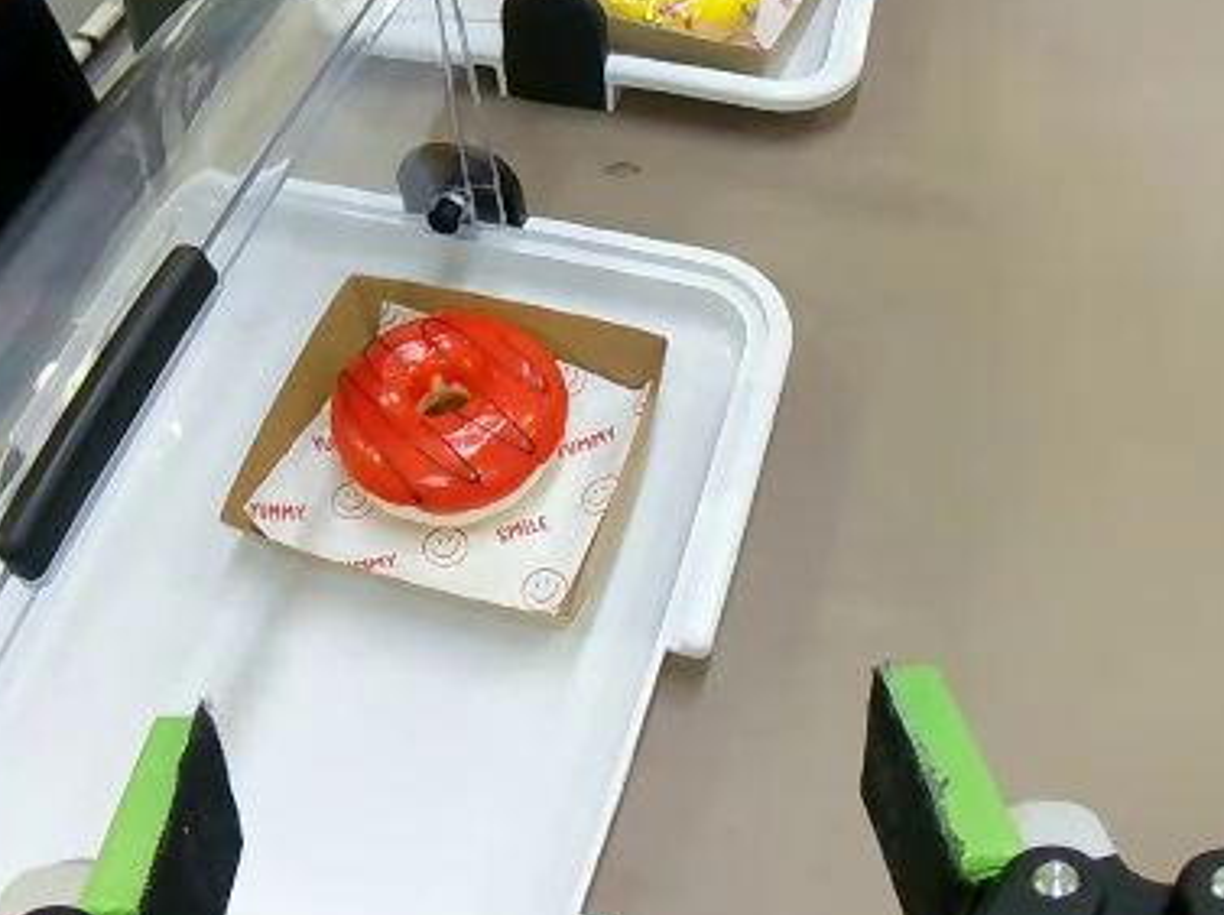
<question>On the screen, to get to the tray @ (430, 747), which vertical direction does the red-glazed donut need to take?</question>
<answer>Down.</answer>
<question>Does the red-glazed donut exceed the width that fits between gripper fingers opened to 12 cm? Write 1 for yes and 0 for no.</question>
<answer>0</answer>
